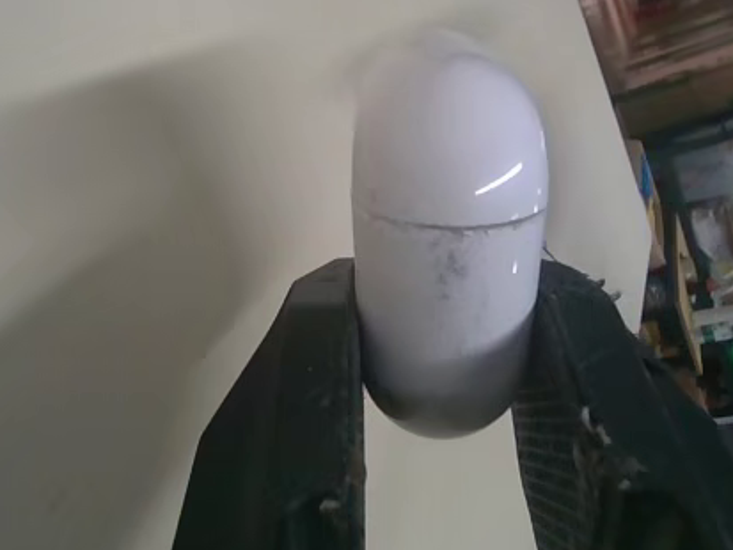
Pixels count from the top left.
1. What's the distance to the spot at x=449, y=423 from the camera position, in centimeters?
Approximately 7.7 cm.
2. Determine whether the spot at x=599, y=385 is positioned farther from the camera than the spot at x=132, y=149. Answer yes or no.
no
3. Work out how far the spot at x=185, y=233 is from the camera's viewpoint. In centimeters, please.
Close to 11.1 cm.
4. Who is nearer to the camera, the spot at x=197, y=518 or the spot at x=132, y=59?
The spot at x=197, y=518 is nearer.
5. Could you estimate how far the spot at x=401, y=94 is from the camera, in centimeters?
That's 7.0 cm.
